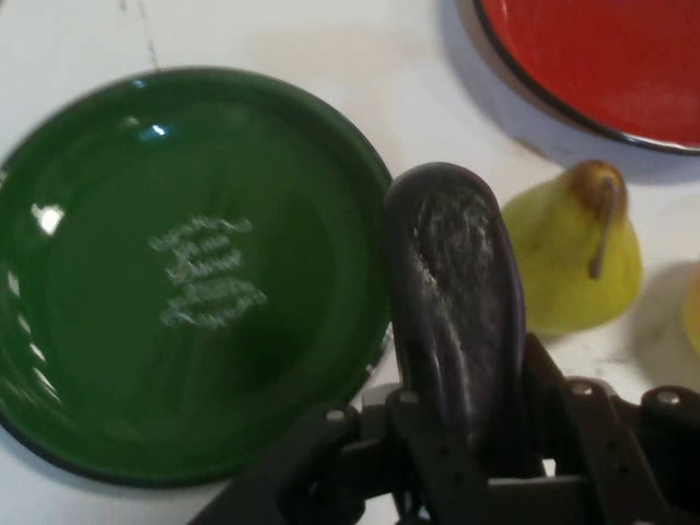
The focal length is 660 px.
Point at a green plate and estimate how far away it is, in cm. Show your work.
Position in the image: (100, 329)
Edge pixels: (195, 69), (195, 482)
Size in pixels = 482 − 69 = 413 px
Actual size ≈ 21.8 cm
Distance from the camera = focal length × actual size / size in pixels = 660 × 21.8 / 413 = 34.8 cm
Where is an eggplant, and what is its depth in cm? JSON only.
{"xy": [456, 286], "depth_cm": 16.7}
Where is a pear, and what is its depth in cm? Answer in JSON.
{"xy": [574, 263], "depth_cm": 29.3}
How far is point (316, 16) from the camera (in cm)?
42.0
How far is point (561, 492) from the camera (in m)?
0.107
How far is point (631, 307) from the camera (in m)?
0.361
